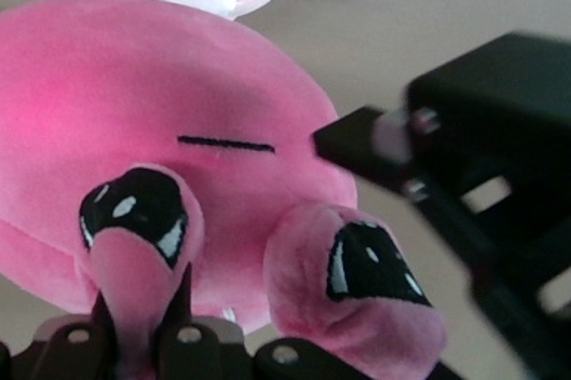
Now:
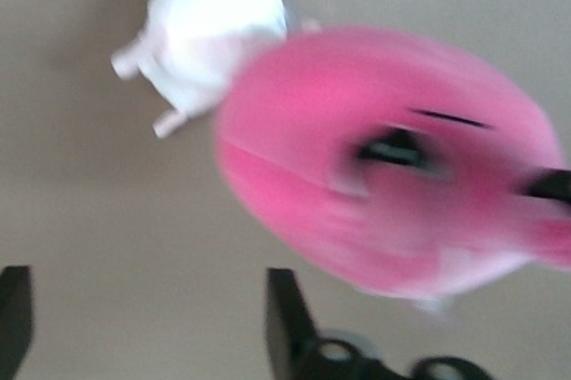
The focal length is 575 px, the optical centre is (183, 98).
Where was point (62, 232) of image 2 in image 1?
hidden
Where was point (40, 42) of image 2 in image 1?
out of view
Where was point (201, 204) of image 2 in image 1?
hidden
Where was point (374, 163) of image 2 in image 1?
moved
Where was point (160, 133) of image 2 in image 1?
hidden
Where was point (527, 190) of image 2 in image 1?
moved
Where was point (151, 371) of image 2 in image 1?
hidden
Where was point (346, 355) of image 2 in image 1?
on the gripper
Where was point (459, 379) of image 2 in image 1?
on the gripper
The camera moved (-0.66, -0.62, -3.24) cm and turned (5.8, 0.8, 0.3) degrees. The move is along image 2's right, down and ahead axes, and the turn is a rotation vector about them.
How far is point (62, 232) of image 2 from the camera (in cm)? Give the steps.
Same point in image 1: hidden, so can't triangulate
Estimated depth ≈ 57.4 cm
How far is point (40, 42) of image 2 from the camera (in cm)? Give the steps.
Same point in image 1: out of view, so can't triangulate
Estimated depth ≈ 53.2 cm
